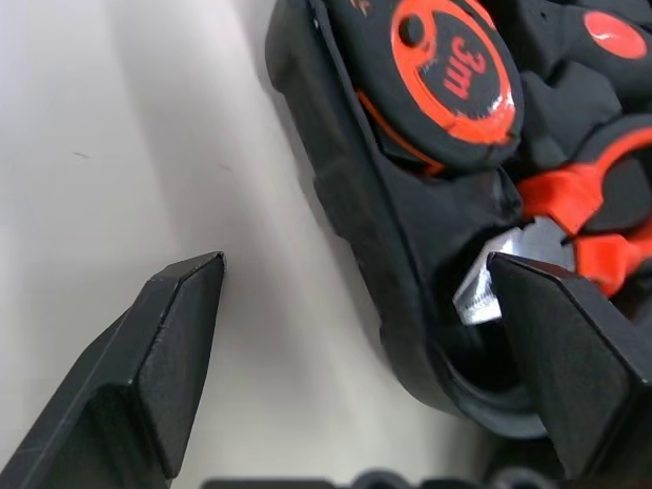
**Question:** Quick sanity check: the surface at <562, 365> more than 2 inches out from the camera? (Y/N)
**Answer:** Y

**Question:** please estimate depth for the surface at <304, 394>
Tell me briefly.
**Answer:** The surface at <304, 394> sits about 4.1 inches away.

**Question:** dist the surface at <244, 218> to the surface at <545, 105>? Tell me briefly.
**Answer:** approx 4.0 inches

